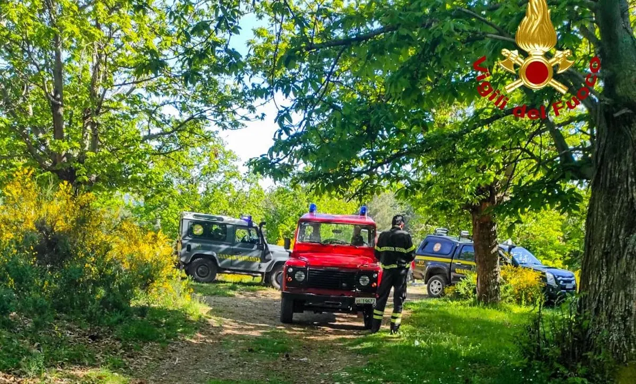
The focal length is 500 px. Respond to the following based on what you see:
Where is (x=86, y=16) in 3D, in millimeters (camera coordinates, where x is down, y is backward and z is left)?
(-4455, -12609, 5871)

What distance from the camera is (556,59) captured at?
5723 millimetres

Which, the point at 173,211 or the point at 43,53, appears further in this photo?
the point at 173,211

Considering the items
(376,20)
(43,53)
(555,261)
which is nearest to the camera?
(376,20)

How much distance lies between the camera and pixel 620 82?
555cm

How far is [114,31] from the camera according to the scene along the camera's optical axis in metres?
14.5

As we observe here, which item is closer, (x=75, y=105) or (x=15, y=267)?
(x=15, y=267)

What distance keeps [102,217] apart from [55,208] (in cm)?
92

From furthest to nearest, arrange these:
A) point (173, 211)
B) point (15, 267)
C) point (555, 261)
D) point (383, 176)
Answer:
point (173, 211)
point (555, 261)
point (383, 176)
point (15, 267)

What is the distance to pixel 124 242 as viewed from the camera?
9781mm

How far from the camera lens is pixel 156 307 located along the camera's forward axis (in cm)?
991

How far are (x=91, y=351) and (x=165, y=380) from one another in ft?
3.64

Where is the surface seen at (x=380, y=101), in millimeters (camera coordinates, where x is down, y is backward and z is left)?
(-1339, -7402, -926)

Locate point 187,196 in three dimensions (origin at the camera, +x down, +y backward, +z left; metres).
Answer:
(0.18, -18.52, 4.86)

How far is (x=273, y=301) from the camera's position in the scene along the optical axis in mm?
15289

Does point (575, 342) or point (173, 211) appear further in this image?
point (173, 211)

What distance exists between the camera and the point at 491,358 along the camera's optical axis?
7.20 meters

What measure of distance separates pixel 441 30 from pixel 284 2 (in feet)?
8.92

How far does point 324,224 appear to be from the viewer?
1180 cm

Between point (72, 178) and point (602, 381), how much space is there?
13.9 m

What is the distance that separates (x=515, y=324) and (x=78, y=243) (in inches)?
347

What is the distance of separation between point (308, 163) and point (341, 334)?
15.0 ft

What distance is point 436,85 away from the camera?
621 centimetres
